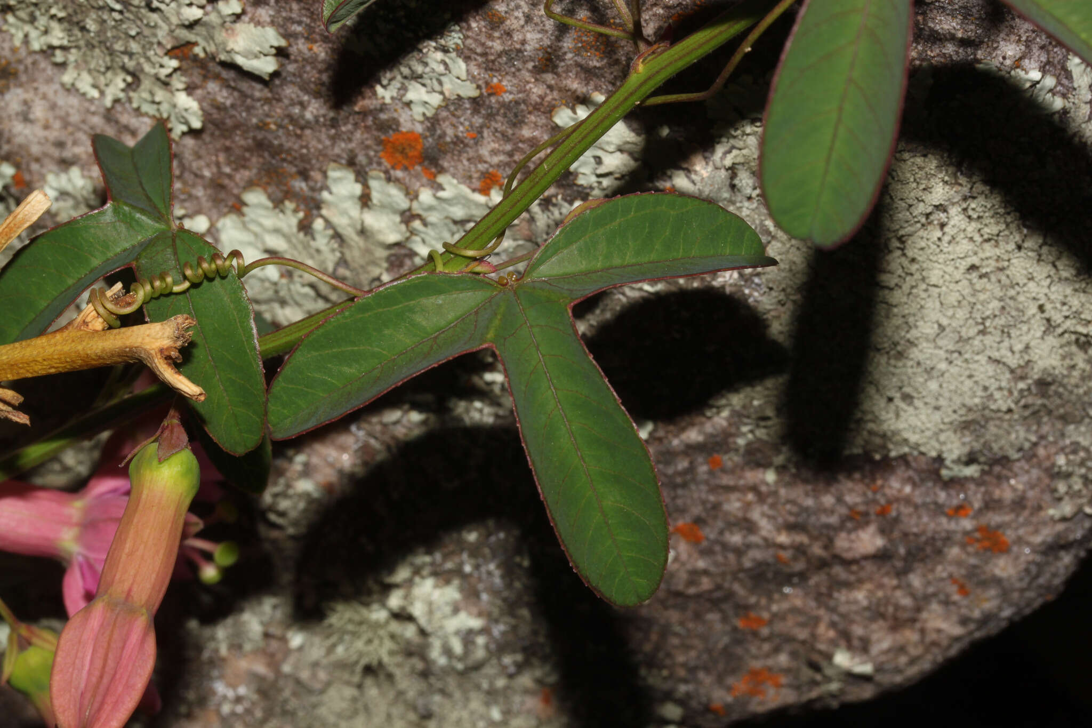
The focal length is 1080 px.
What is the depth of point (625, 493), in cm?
14.8
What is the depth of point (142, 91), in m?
0.211
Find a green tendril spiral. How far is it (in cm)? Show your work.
Location: (164, 285)
Edge pixels: (95, 310), (241, 256)
Size in the image = √((241 - 95)² + (310 - 256)²) = 156 px
True size ≈ 2.2 cm
Depth = focal length · true size / size in the image = 1080 · 2.2 / 156 = 15.2 cm
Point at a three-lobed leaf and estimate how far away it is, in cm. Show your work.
Location: (535, 369)
Edge pixels: (278, 373), (771, 260)
Size in the image = √((771 - 278)² + (373 - 260)²) = 506 px
True size ≈ 7.1 cm
Depth = focal length · true size / size in the image = 1080 · 7.1 / 506 = 15.2 cm
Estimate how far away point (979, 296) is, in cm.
20.5
